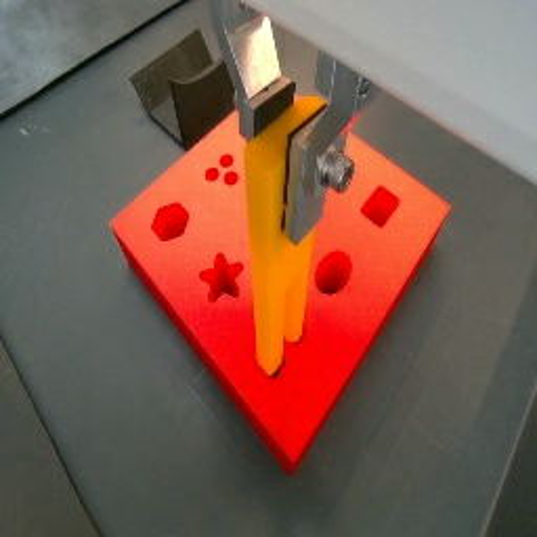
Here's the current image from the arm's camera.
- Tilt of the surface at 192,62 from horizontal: 56 deg
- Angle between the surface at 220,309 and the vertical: 88 deg
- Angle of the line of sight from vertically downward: 34 deg
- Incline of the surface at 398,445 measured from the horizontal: 0 deg
